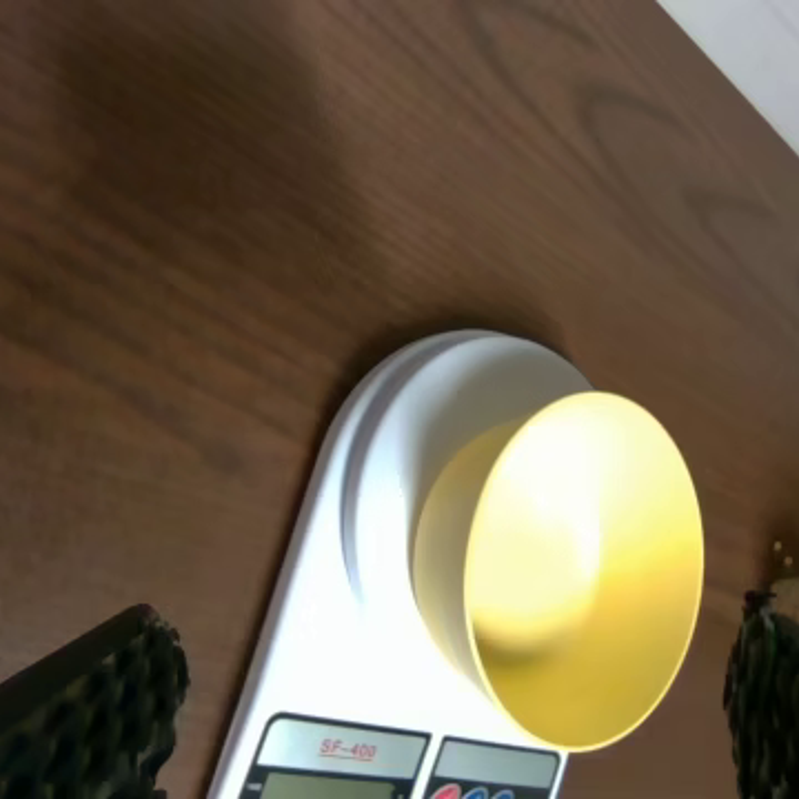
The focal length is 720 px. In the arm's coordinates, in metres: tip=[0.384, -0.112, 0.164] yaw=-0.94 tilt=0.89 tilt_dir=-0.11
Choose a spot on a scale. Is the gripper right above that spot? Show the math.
Scale: at (365, 724)
Spot straight below the gripper: (109, 567)
Error right in the picture ~ 0.083 m
Error up in the picture ~ -0.056 m
Picture right, in the arm's axes = (cos(yaw), sin(yaw)) = (cos(-0.94), sin(-0.94)) = (0.590, -0.808)
Picture up, in the arm's axes = (-sin(yaw), cos(yaw)) = (0.808, 0.590)
Move = error right * picture right + error up * picture up = 0.083 * (0.590, -0.808) + (-0.056) * (0.808, 0.590) = (0.004, -0.100) m
New position = tip + move = (0.384, -0.112) + (0.004, -0.100) = (0.388, -0.212) m
Length of the move = sqrt(0.004**2 + (-0.100)**2) = 0.100 m
Lined up (within 0.02 m)? 0.100 >= 0.02, so no
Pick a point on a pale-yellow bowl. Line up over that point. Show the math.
Pale-yellow bowl: at (558, 547)
Spot straight below the gripper: (109, 567)
Error right in the picture ~ 0.161 m
Error up in the picture ~ 0.005 m
Picture right, in the arm's axes = (cos(yaw), sin(yaw)) = (cos(-0.94), sin(-0.94)) = (0.590, -0.808)
Picture up, in the arm's axes = (-sin(yaw), cos(yaw)) = (0.808, 0.590)
Move = error right * picture right + error up * picture up = 0.161 * (0.590, -0.808) + 0.005 * (0.808, 0.590) = (0.099, -0.127) m
New position = tip + move = (0.384, -0.112) + (0.099, -0.127) = (0.483, -0.239) m
Length of the move = sqrt(0.099**2 + (-0.127)**2) = 0.161 m
Lined up before the move (within 0.02 m)? 0.161 >= 0.02, so no
